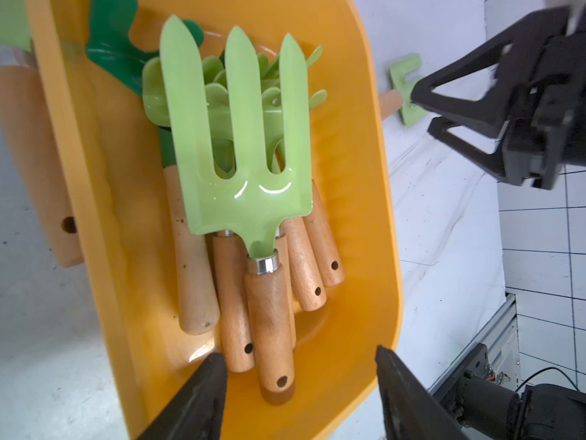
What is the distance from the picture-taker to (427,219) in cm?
33.0

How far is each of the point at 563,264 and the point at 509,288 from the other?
0.339 ft

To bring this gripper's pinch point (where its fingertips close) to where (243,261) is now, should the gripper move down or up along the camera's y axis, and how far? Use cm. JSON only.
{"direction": "up", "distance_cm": 2.8}

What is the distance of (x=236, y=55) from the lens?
112mm

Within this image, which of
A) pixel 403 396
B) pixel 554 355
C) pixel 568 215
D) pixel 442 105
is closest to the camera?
pixel 403 396

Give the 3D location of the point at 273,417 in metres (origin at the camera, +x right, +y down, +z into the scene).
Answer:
(-0.011, 0.107, 0.142)

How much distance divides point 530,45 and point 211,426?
0.785 feet

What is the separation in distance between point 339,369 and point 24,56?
23.3cm

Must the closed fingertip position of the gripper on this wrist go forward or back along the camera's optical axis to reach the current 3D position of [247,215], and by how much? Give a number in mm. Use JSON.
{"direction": "forward", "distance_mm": 32}

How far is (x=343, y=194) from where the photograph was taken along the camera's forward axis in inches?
7.62

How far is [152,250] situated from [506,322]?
658 mm

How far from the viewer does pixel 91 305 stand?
0.412 feet

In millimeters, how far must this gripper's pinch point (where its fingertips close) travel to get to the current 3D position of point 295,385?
86

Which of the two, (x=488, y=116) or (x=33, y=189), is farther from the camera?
(x=488, y=116)

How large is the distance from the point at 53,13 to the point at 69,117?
29 millimetres

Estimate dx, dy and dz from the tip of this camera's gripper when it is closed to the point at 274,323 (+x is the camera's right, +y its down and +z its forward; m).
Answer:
(-0.011, 0.005, 0.046)

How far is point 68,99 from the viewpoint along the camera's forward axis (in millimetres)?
75

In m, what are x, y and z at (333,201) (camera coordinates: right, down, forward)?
(0.034, -0.014, 0.201)

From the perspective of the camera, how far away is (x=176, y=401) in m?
0.07

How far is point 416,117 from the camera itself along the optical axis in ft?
0.99

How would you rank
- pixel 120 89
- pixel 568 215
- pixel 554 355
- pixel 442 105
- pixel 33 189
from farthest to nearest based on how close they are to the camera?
pixel 554 355 → pixel 568 215 → pixel 442 105 → pixel 120 89 → pixel 33 189

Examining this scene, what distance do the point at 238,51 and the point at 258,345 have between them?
0.470 ft

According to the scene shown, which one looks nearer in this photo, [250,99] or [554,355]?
[250,99]

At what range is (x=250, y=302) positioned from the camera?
13.9 centimetres

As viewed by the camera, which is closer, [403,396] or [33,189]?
[403,396]

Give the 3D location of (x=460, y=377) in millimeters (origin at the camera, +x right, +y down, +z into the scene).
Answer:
(248, 218, 361)

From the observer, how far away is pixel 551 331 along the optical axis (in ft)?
1.61
